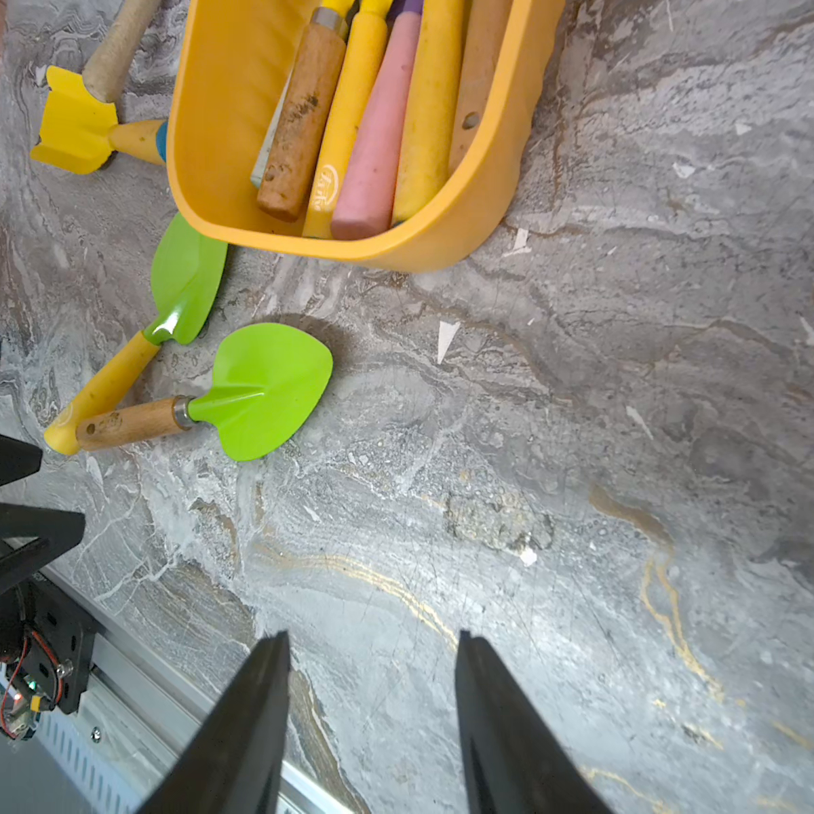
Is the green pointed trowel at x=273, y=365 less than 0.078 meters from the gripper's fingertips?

No

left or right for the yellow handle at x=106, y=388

Left

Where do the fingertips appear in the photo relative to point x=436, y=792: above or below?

Above

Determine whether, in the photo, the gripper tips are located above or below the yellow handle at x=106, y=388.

Below

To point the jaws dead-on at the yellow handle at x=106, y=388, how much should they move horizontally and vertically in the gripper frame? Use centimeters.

18.7 centimeters to the left, 4.4 centimeters down

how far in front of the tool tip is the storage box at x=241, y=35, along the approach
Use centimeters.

Roughly 21.7 centimeters

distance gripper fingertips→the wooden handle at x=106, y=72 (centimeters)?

Roughly 37.5 centimeters

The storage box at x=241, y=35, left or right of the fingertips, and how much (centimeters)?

6.9 centimeters to the left

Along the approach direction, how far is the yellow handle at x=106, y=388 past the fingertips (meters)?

Roughly 0.219 meters

